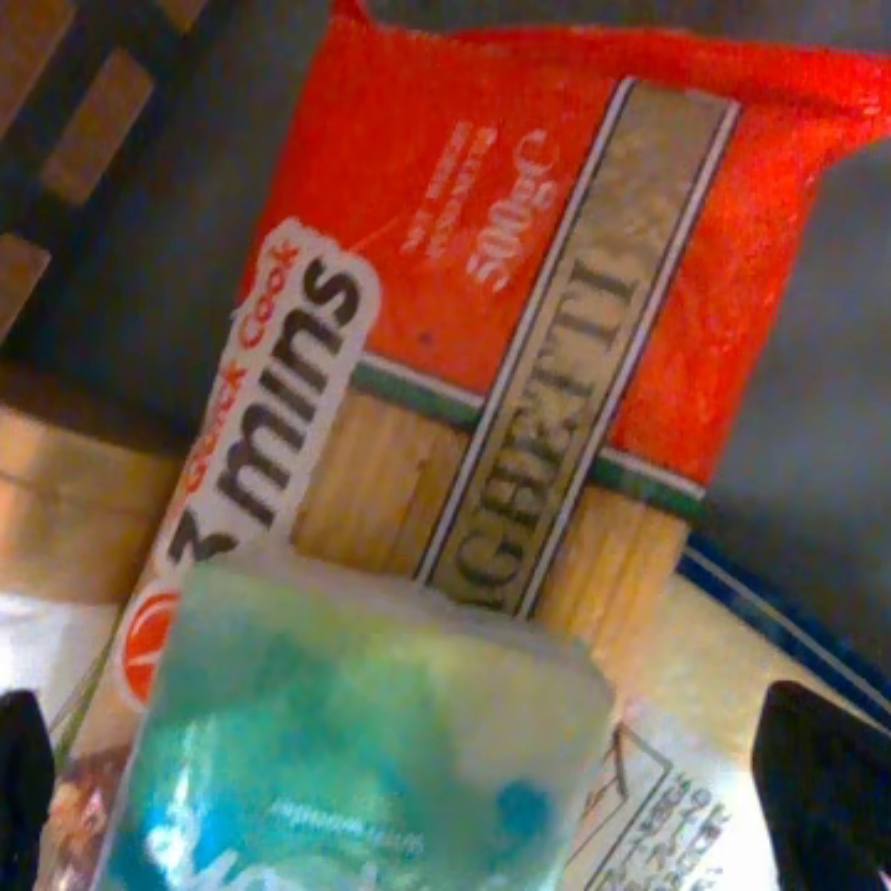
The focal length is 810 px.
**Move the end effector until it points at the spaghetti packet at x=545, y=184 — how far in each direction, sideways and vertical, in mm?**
right: 19 / up: 56

